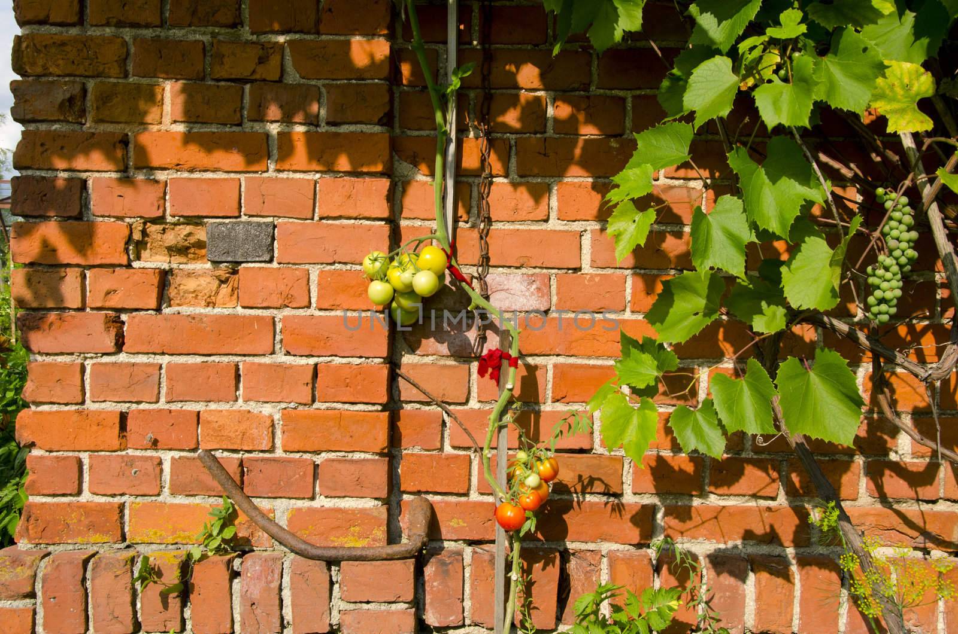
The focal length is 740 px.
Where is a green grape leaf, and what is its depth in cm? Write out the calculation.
Position in the image: (776, 184)
Endpoints: (769, 142), (785, 235)
Size in pixels = √((785 - 769)² + (235 - 142)²) = 94 px
Actual size ≈ 14.8 cm
Depth = focal length × actual size / size in pixels = 740 × 14.8 / 94 = 116.5 cm
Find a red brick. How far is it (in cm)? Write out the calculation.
Position in the image: (200, 334)
Endpoints: (127, 334), (271, 335)
Size in pixels = √((271 - 127)² + (335 - 334)²) = 144 px
Actual size ≈ 25.8 cm
Depth = focal length × actual size / size in pixels = 740 × 25.8 / 144 = 132.6 cm
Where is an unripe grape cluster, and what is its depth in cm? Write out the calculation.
Position in the image: (894, 258)
Endpoints: (881, 323), (900, 197)
Size in pixels = √((900 - 881)² + (323 - 197)²) = 127 px
Actual size ≈ 20.8 cm
Depth = focal length × actual size / size in pixels = 740 × 20.8 / 127 = 121.2 cm
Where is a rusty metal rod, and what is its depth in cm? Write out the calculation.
Position in the image: (323, 551)
Endpoints: (196, 455), (421, 549)
Size in pixels = √((421 - 196)² + (549 - 455)²) = 244 px
Actual size ≈ 43.1 cm
Depth = focal length × actual size / size in pixels = 740 × 43.1 / 244 = 130.7 cm
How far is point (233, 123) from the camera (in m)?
1.313
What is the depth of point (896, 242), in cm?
119.1
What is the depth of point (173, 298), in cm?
133.6
